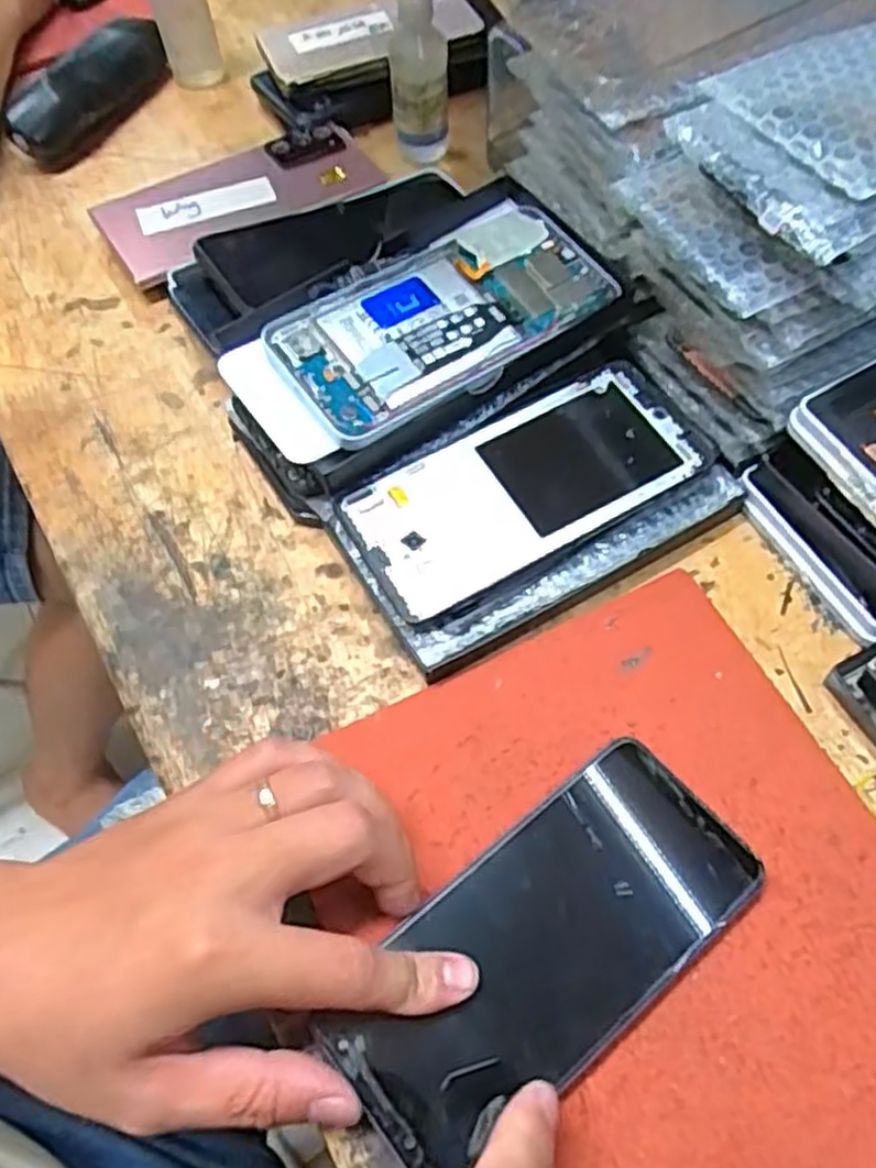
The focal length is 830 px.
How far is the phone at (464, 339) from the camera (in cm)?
38.4
